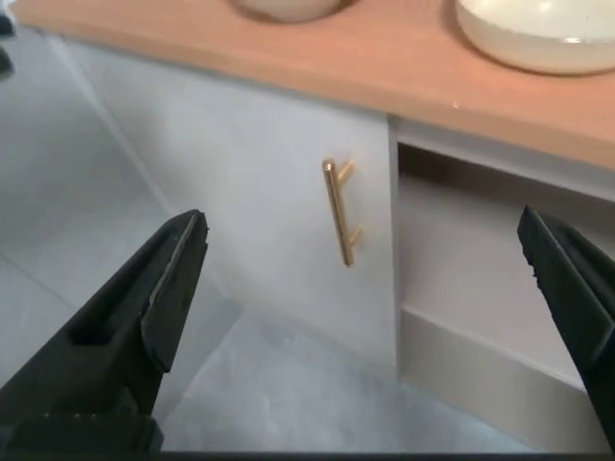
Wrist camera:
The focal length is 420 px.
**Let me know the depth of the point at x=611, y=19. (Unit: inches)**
The depth is 10.7 inches.

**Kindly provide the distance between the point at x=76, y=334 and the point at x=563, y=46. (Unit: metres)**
About 0.263 metres apart.

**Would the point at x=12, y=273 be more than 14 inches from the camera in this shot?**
yes

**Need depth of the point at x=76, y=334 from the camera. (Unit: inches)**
Looks like 3.1 inches.

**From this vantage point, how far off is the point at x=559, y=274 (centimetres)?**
Roughly 9.7 centimetres.

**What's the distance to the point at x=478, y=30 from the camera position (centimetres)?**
The depth is 25.6 centimetres.

